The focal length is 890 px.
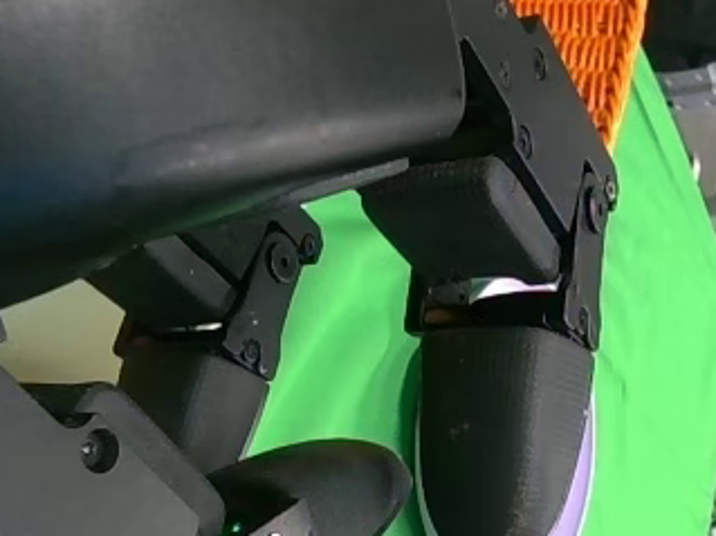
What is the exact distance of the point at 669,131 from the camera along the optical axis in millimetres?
768

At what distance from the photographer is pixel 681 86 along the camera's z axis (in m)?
1.119

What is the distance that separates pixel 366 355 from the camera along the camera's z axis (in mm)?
425

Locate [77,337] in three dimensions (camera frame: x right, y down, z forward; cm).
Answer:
(-9.2, 2.4, 30.5)

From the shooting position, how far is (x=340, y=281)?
41.0cm

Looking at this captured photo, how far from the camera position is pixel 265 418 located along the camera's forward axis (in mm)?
371

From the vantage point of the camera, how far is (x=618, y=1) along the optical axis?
0.495 meters

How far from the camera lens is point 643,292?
712 mm

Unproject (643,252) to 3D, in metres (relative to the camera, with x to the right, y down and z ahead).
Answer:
(0.237, -0.014, 0.712)

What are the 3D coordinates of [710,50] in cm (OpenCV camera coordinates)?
(42.9, -26.6, 105.3)

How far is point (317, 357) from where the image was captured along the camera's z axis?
397 millimetres

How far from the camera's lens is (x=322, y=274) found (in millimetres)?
400
